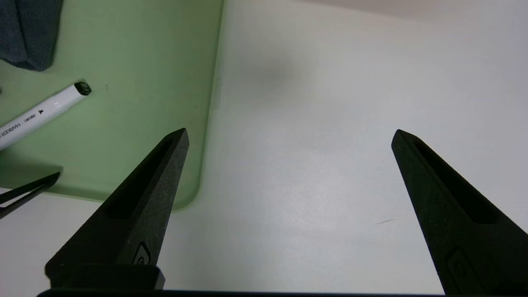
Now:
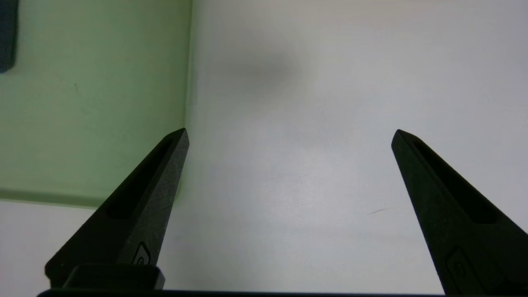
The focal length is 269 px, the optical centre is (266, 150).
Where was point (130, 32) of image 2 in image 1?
[161, 38]
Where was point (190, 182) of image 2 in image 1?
[207, 183]
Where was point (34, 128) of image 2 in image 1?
[64, 123]
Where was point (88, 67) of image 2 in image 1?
[120, 69]
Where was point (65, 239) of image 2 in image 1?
hidden
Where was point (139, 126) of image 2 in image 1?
[162, 126]
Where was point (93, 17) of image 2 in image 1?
[128, 23]
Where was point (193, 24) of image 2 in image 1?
[220, 34]
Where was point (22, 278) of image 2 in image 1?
[39, 266]
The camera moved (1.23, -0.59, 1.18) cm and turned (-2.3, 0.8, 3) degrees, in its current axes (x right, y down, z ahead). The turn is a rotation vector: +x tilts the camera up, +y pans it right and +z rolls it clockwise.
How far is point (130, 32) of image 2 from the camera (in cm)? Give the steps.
Match in image 1: (161, 38)
Lens distortion: small
Without the rotation = (161, 38) rotated by (2.3, -0.8, -3) degrees = (149, 30)
Parallax in x = 149 - 130 = 19 px
Pixels from centre = 149 - 266 = -117 px
Depth = (focal length * move right - pixels from centre * move ahead) / parallax = (269 * 1.23 - (-117) * 1.18) / 19 = (330.87 - (-138.06)) / 19 = 468.93 / 19 = 24.7 cm
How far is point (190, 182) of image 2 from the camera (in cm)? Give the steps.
Match in image 1: (207, 183)
Lens distortion: small
Without the rotation = (207, 183) rotated by (2.3, -0.8, -3) degrees = (205, 175)
Parallax in x = 205 - 190 = 15 px
Pixels from centre = 205 - 266 = -61 px
Depth = (focal length * move right - pixels from centre * move ahead) / parallax = (269 * 1.23 - (-61) * 1.18) / 15 = (330.87 - (-71.98)) / 15 = 402.85 / 15 = 26.9 cm
